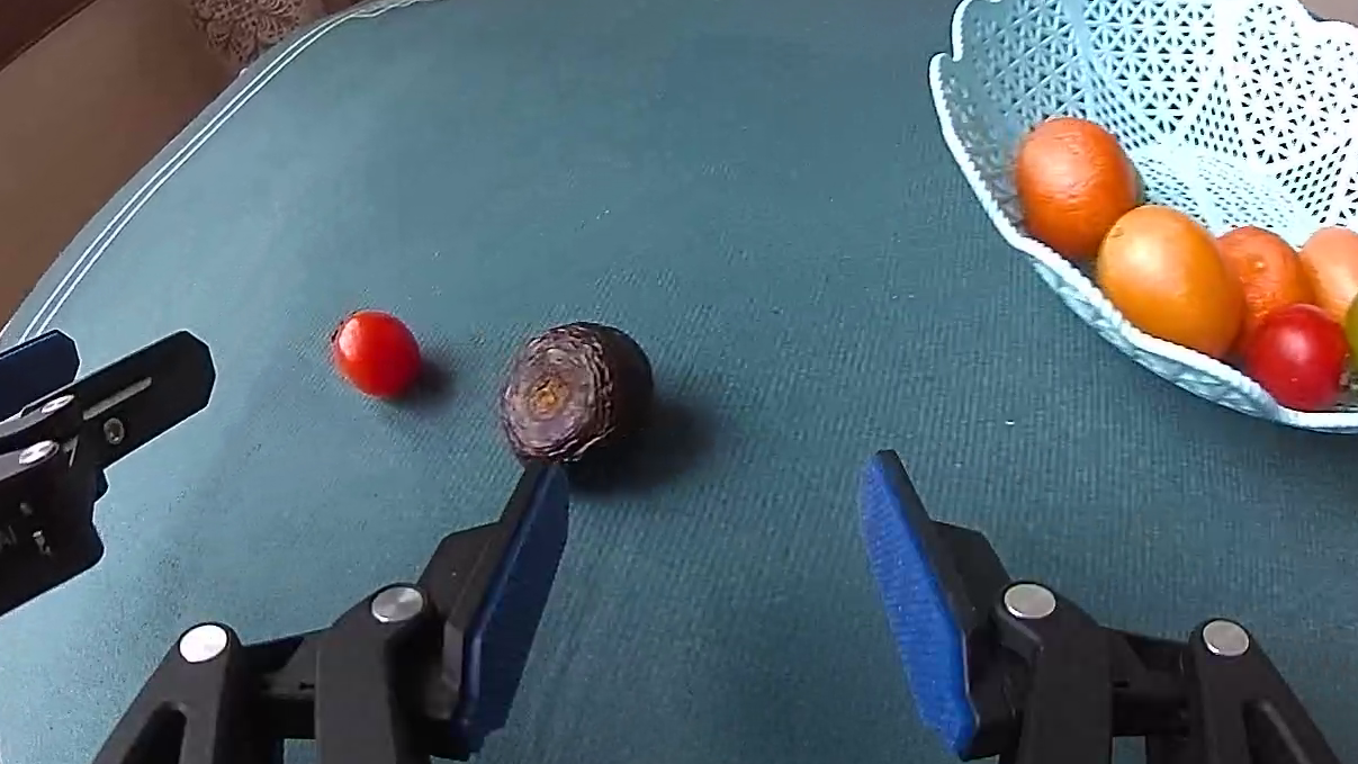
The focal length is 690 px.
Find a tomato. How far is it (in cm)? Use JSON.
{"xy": [375, 351], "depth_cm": 18.7}
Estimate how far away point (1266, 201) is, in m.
0.199
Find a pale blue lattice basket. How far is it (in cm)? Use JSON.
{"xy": [1228, 79], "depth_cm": 22.1}
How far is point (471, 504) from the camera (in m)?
0.171
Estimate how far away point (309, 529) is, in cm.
16.7
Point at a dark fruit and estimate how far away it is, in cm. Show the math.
Location: (575, 391)
Edges: (558, 325), (591, 452)
Span in the image = sqrt((591 - 558)**2 + (452 - 325)**2) = 131 px
Actual span ~ 3.3 cm
Depth = focal length * actual span / span in the image = 690 * 3.3 / 131 = 17.4 cm
